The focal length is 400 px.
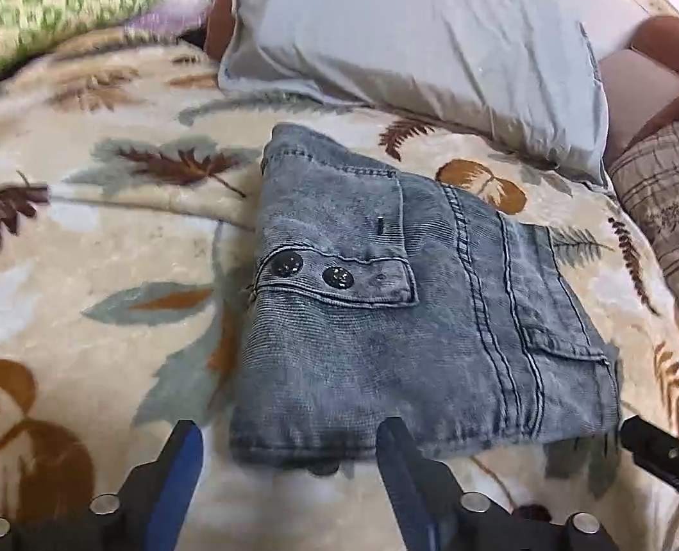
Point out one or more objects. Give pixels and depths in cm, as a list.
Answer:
- grey pillow (417,34): 48.8 cm
- grey-blue denim pants (398,310): 18.9 cm

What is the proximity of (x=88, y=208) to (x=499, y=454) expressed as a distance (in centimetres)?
31.9

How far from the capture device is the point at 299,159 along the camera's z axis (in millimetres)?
254

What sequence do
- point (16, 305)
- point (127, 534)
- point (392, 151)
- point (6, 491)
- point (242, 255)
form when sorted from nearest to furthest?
point (127, 534) < point (6, 491) < point (16, 305) < point (242, 255) < point (392, 151)

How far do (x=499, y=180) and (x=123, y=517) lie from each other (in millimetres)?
523

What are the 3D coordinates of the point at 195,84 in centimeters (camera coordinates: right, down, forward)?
(-18.1, -26.1, 47.5)

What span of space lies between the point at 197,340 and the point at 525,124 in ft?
1.795

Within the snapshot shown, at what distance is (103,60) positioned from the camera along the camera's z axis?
0.457m

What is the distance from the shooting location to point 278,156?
25.6 cm

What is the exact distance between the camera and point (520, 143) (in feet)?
1.827

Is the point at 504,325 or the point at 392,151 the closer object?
the point at 504,325

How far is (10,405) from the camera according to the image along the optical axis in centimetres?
14.0

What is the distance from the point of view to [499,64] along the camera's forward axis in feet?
1.682

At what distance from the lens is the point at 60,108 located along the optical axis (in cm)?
36.0

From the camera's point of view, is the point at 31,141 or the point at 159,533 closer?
the point at 159,533

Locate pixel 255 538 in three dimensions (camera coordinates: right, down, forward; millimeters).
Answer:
(-33, 111, 143)

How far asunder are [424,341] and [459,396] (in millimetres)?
30

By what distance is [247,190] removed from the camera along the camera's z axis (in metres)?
0.316
